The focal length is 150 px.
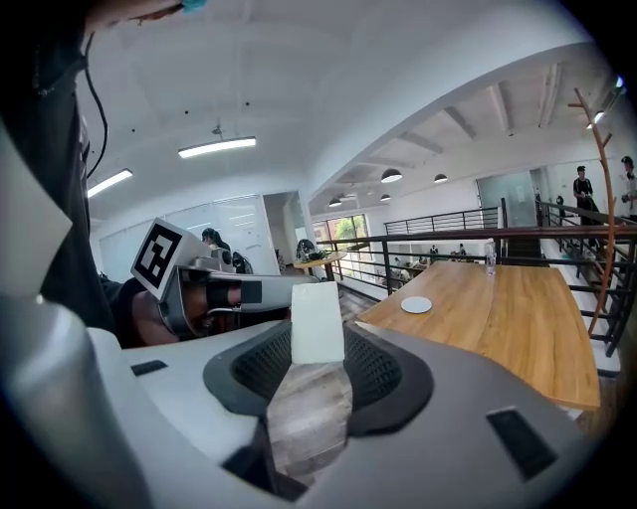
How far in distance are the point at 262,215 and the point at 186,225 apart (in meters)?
1.651

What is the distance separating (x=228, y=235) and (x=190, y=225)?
2.807 ft

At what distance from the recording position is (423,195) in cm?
600.5

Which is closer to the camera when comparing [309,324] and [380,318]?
[309,324]

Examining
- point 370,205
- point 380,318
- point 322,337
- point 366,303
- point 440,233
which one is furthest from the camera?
point 370,205

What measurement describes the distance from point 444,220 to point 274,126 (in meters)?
7.183

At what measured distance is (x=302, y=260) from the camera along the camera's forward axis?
2.670m

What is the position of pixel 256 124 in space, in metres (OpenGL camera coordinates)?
(-1.194, 2.391, -2.245)

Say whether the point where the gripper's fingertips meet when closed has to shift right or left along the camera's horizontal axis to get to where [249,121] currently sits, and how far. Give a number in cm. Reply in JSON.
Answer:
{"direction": "left", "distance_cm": 127.9}

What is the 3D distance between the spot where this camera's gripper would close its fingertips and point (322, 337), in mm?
16

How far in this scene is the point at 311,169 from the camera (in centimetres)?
313.6

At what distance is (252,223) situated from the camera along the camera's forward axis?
3.086 m

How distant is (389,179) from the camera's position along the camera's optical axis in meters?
3.178

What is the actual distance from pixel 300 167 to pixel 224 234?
7.704 ft

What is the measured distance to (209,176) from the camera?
2.621m

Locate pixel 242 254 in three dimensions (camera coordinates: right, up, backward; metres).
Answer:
(-1.637, -0.099, -3.006)

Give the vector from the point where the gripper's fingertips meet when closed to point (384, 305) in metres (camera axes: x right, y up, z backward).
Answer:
(0.365, -0.250, -0.652)

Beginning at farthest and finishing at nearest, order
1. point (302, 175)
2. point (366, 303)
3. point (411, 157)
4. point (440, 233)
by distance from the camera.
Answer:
point (411, 157) > point (302, 175) > point (366, 303) > point (440, 233)

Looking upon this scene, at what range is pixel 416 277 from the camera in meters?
0.954

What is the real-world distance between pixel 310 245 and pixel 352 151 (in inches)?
68.95

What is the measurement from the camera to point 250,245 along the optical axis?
3.074m

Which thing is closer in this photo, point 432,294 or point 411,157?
point 432,294

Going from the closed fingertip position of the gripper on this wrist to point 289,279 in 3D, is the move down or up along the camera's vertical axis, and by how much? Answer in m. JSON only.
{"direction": "up", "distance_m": 0.025}

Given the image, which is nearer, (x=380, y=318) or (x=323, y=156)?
(x=380, y=318)

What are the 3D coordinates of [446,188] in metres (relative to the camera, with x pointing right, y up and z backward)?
(5.388, 2.632, -4.993)

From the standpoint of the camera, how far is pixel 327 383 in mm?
1007

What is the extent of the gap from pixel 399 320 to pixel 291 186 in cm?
346.6
